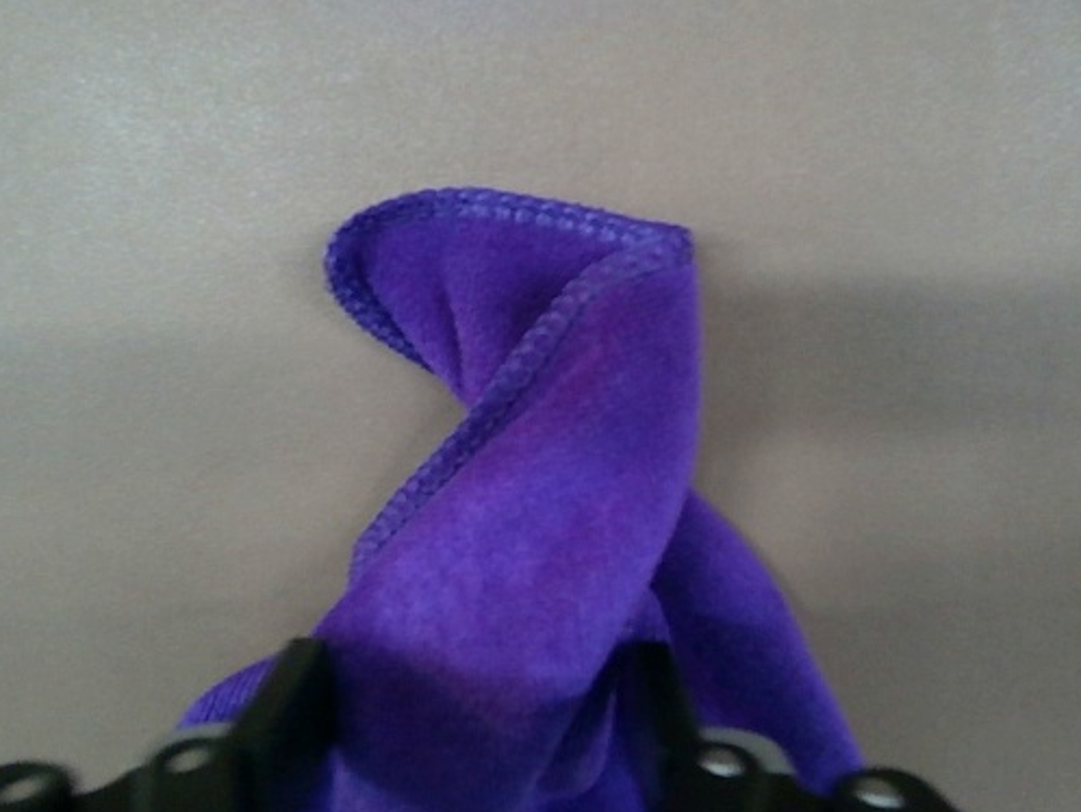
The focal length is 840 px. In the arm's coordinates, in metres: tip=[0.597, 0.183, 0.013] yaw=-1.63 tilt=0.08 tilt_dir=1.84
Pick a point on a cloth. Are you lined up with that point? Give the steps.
Cloth: at (552, 541)
Where the gripper would land: (486, 682)
Offset right in the image ≈ 0.015 m
Offset up in the image ≈ 0.038 m
Image right, in the arm's axes = (cos(yaw), sin(yaw)) = (cos(-1.63), sin(-1.63)) = (-0.059, -0.998)
Image up, in the arm's axes = (-sin(yaw), cos(yaw)) = (0.998, -0.059)
Move = offset right × image right + offset up × image up = 0.015 × (-0.059, -0.998) + 0.038 × (0.998, -0.059) = (0.037, -0.017) m
Goal = tip + move = (0.597, 0.183) + (0.037, -0.017) = (0.634, 0.166) m
Distance to move = √(0.037² + (-0.017)²) = 0.041 m
Lined up (within 0.02 m)? 0.041 ≥ 0.02, so no
